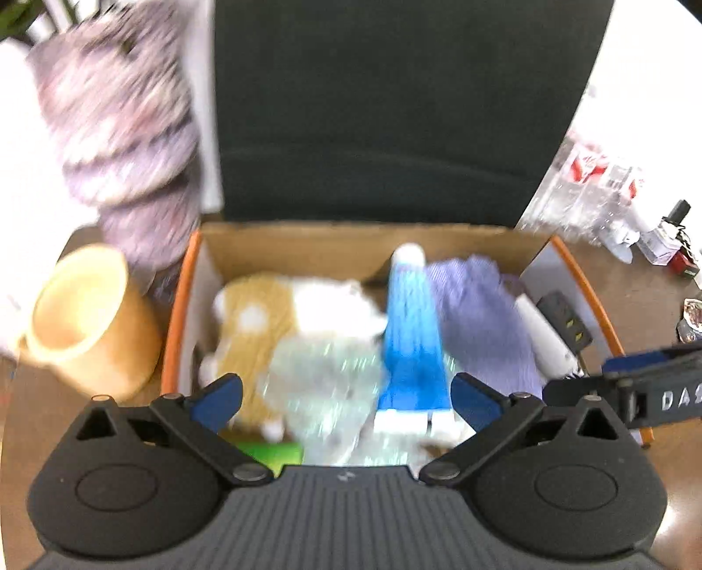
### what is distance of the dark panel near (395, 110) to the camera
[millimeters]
181

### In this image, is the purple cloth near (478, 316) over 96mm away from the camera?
yes

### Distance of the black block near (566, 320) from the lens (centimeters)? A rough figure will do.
23

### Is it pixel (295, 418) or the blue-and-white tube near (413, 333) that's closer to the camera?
pixel (295, 418)

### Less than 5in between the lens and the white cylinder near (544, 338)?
no

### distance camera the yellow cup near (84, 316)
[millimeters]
203

